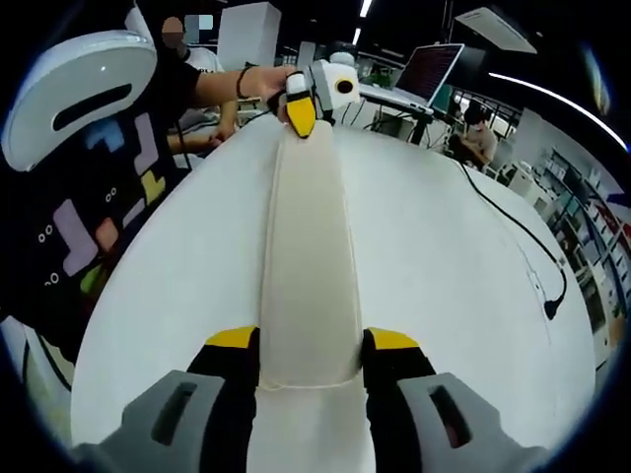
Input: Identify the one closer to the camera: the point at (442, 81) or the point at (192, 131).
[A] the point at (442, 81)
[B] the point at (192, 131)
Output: [A]
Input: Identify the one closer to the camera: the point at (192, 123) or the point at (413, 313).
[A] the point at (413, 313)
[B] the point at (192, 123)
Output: [A]
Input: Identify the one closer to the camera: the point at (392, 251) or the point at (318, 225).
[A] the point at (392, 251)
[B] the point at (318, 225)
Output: [B]
